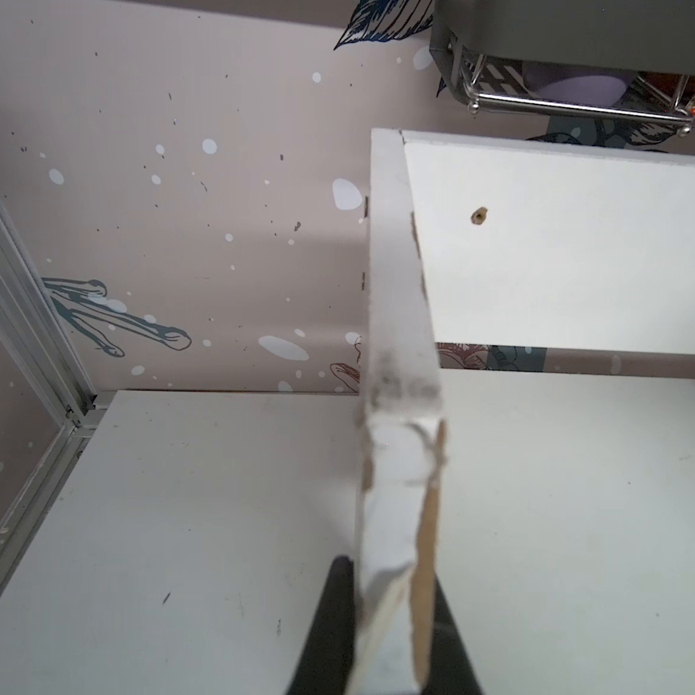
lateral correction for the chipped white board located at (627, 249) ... right
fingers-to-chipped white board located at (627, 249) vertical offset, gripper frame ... up 5.0 centimetres
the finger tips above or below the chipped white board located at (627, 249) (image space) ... below
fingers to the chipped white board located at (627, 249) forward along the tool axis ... 9.3 centimetres
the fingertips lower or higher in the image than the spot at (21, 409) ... lower
